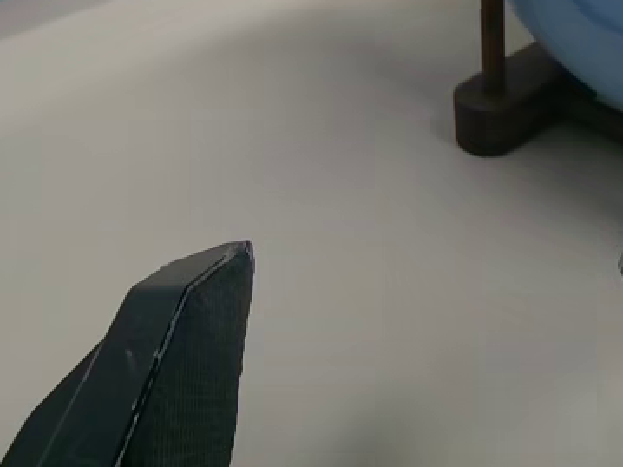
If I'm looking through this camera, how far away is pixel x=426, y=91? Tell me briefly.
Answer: About 0.261 metres.
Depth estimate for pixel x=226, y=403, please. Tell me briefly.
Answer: Maybe 0.090 metres.
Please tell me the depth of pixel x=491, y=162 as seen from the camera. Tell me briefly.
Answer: Maybe 0.225 metres.
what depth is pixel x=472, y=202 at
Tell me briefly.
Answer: Approximately 0.212 metres.
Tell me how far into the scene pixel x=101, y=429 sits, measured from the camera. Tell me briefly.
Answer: Maybe 0.063 metres.
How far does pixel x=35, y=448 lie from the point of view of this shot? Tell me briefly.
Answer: Roughly 0.064 metres from the viewpoint.
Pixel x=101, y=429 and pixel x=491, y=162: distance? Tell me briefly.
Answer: About 0.185 metres.
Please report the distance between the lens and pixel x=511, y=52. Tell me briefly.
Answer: 0.263 metres, roughly.
